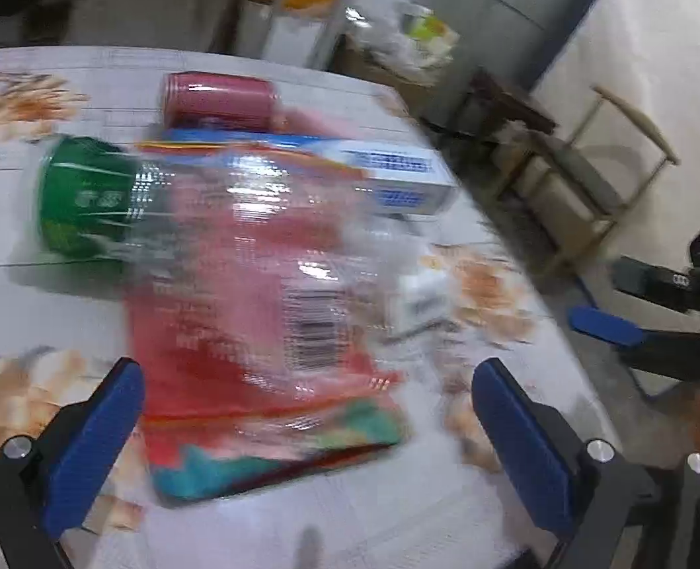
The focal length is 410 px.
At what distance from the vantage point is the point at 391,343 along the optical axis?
26.2 cm

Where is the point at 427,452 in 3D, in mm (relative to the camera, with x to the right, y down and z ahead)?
(46, 97, 220)

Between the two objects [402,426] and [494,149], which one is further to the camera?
[494,149]

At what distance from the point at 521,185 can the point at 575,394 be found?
1.563 m

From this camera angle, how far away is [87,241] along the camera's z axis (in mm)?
175

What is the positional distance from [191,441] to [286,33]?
61.62 inches

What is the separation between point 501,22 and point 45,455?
6.357ft

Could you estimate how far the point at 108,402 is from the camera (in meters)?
0.087

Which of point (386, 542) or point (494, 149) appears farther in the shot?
point (494, 149)

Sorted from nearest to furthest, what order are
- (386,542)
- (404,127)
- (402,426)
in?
(386,542), (402,426), (404,127)

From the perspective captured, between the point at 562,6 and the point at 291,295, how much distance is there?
2.039 m

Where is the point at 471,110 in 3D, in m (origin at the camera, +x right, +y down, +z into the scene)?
(0.529, -0.719, 1.548)

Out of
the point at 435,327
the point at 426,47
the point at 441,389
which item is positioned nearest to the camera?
the point at 441,389

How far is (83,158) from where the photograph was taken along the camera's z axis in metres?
0.163

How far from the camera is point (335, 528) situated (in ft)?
0.562

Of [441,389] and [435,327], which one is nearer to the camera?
[441,389]

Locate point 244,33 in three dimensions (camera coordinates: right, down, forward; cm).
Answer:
(-37.0, -92.7, 125.8)

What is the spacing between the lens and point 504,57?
5.124 ft

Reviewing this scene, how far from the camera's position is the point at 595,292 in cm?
142.8

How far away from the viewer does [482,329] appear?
31.0 centimetres

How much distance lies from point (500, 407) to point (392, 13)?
88.97 inches

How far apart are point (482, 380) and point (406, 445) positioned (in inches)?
4.60

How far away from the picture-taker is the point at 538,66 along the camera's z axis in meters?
1.590
